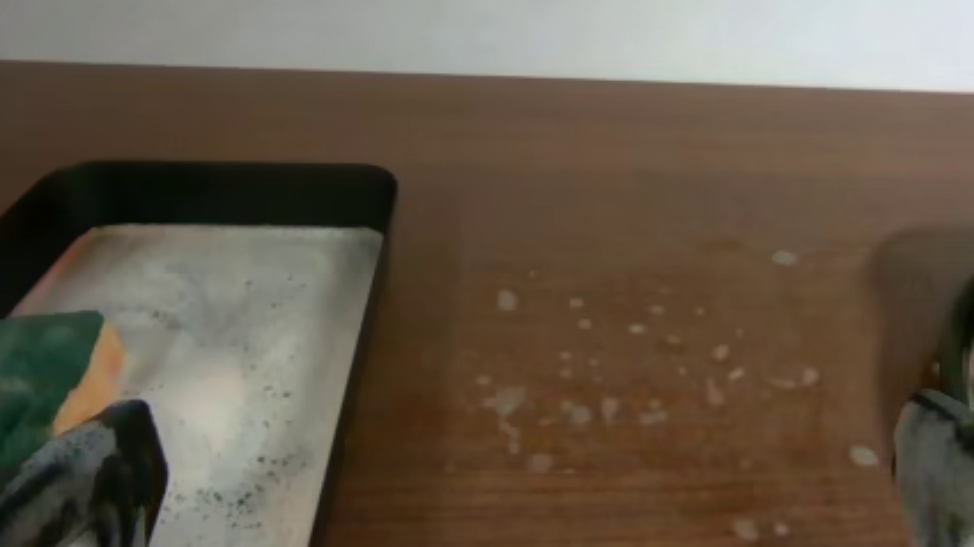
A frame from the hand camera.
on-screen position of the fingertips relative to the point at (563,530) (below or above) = above
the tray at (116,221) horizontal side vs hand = left
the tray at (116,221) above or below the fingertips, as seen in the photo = above
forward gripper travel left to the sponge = 0.147 m
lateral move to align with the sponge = left 0.190 m
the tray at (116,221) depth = 0.408 m
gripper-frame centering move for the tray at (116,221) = left 0.230 m / down 0.131 m
